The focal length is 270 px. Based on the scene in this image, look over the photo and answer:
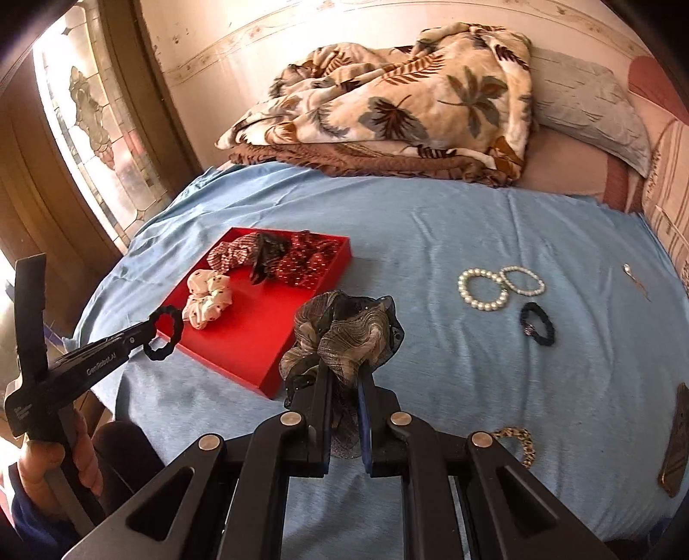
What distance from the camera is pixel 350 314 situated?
5.23 inches

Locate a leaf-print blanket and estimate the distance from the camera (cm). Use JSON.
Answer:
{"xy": [396, 104], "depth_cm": 42.2}

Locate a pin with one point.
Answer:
(638, 284)

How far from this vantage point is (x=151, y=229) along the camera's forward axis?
0.614 metres

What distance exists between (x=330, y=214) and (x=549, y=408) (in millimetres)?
457

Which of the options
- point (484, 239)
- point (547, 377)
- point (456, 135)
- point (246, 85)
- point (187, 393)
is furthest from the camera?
point (246, 85)

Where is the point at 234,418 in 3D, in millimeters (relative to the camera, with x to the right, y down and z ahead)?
(-114, 131, 247)

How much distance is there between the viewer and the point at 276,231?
0.410 metres

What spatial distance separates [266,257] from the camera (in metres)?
0.365

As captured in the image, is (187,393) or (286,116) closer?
(187,393)

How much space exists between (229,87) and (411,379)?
1245 mm

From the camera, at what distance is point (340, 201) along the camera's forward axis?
503 millimetres

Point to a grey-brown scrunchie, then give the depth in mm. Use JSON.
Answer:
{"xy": [340, 332], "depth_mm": 124}

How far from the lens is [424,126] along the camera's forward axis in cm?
42.8

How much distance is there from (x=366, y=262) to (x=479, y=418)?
0.254 m

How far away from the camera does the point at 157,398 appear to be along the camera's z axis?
0.270 meters

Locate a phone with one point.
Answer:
[674,440]

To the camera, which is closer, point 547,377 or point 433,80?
point 547,377

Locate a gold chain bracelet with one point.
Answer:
(519, 444)

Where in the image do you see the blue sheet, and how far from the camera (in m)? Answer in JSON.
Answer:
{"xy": [431, 224], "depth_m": 0.406}

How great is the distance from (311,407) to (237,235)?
43.4cm

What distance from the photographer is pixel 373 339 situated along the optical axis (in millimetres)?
121

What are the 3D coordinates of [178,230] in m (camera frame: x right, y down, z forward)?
(-0.395, -0.164, 0.547)
